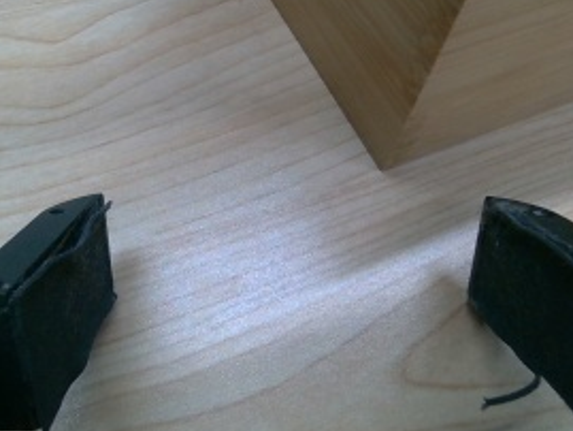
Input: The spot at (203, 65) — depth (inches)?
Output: 5.1 in
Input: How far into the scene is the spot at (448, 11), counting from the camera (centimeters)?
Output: 7.8 cm
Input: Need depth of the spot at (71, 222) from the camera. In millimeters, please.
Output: 73 mm
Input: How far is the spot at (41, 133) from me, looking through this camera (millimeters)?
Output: 115 mm
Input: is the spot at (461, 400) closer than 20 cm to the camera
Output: yes
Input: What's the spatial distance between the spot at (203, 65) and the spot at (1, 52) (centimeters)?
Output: 6.0 cm
